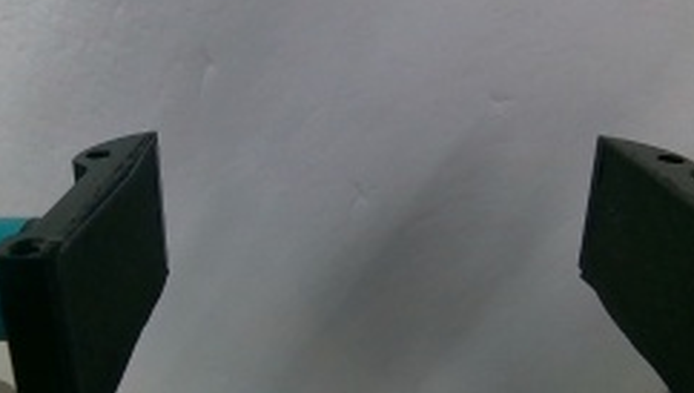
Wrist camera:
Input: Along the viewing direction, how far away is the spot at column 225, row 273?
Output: About 14.7 centimeters from the camera.
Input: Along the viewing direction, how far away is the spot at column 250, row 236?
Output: About 14.4 centimeters from the camera.
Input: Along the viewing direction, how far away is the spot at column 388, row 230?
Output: About 14.2 centimeters from the camera.
